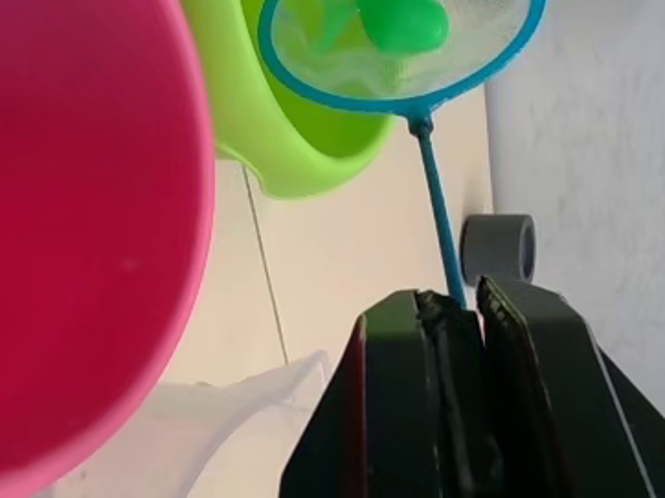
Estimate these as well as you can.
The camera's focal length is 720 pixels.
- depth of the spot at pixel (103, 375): 14 centimetres
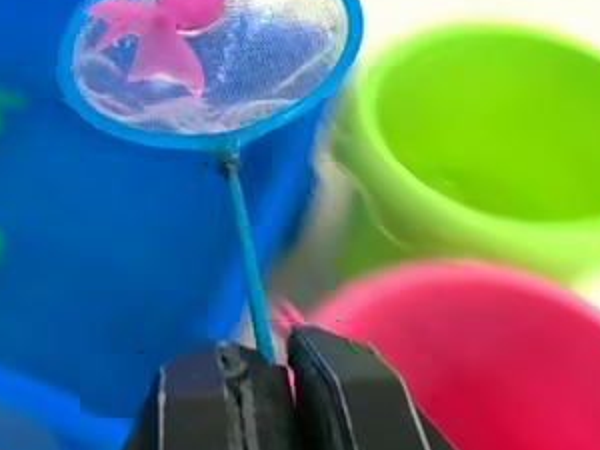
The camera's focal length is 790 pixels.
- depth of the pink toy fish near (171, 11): 19 centimetres
